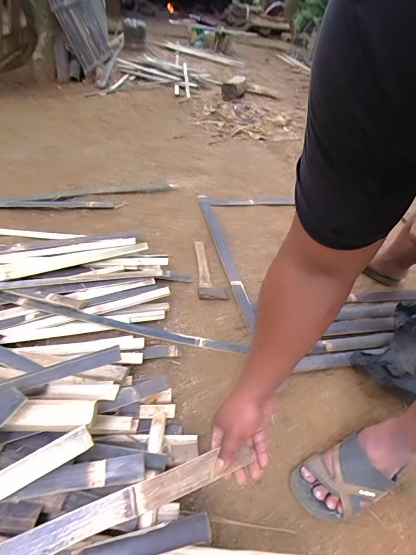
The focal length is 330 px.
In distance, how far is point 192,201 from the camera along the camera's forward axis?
136.3cm

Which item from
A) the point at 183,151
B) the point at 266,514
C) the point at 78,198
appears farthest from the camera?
the point at 183,151

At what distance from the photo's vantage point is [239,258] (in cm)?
111.0

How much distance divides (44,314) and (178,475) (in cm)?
53.6

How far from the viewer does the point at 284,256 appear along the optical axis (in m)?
0.377

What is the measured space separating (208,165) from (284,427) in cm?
126.9

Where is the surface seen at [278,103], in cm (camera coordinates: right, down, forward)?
(50.5, -123.8, 234.7)

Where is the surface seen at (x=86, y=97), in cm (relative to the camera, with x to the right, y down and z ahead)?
(-87.3, -129.3, 237.1)

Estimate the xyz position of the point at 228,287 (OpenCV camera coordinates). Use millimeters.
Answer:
(60, 31, 991)

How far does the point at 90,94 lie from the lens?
2435 mm

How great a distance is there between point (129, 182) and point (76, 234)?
1.257 ft

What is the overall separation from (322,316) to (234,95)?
7.391 feet

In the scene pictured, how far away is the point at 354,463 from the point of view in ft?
2.048

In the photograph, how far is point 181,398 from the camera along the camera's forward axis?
72.7cm

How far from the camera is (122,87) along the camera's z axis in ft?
8.169

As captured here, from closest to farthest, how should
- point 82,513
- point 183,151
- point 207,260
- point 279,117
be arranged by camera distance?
point 82,513 → point 207,260 → point 183,151 → point 279,117

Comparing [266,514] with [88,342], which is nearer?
[266,514]

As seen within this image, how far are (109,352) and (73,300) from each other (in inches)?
12.53

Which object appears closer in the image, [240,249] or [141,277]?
[141,277]

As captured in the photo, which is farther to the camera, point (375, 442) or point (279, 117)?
point (279, 117)

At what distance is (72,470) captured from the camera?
1.537ft

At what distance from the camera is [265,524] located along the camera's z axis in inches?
22.78

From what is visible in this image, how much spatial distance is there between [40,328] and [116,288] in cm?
20.4
